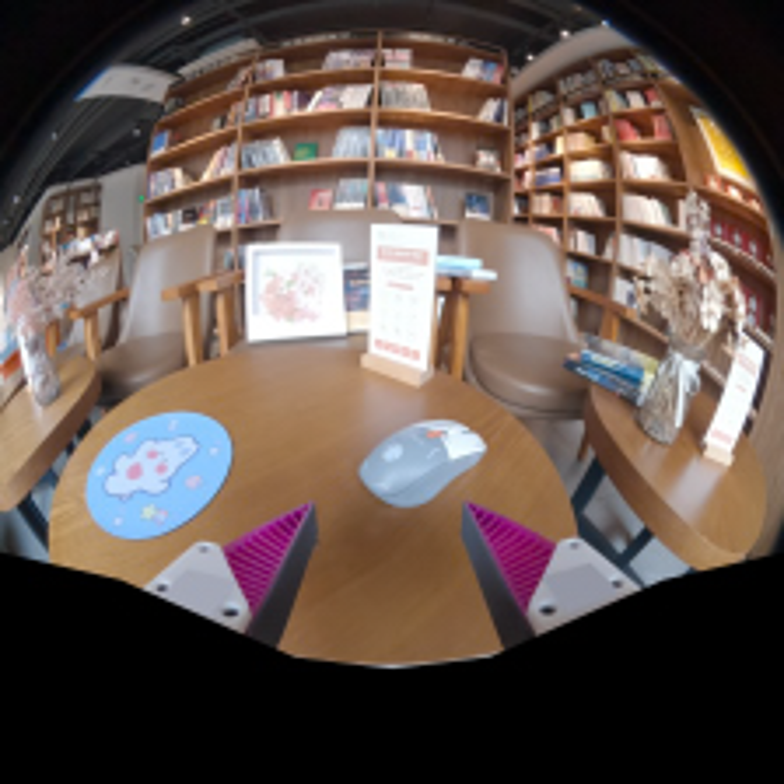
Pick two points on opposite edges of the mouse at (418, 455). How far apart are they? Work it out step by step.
Physical span ~ 6.3 cm
Endpoints: (400, 432), (443, 486)
Apparent span = sqrt((443 - 400)**2 + (486 - 432)**2) = 69 px
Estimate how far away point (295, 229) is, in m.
0.922
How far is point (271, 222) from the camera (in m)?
1.612
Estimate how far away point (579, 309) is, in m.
2.554
